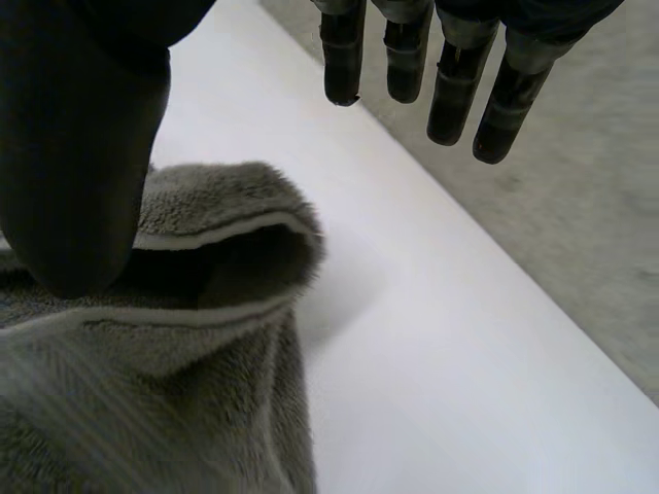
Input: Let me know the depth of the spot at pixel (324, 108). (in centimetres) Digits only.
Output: 57.1
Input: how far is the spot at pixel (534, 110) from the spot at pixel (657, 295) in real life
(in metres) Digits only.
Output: 0.284
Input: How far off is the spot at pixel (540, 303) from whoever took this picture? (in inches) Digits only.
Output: 21.7
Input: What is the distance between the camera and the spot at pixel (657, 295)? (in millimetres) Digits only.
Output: 512
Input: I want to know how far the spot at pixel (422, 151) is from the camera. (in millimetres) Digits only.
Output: 623
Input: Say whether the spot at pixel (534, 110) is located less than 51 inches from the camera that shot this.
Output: Yes
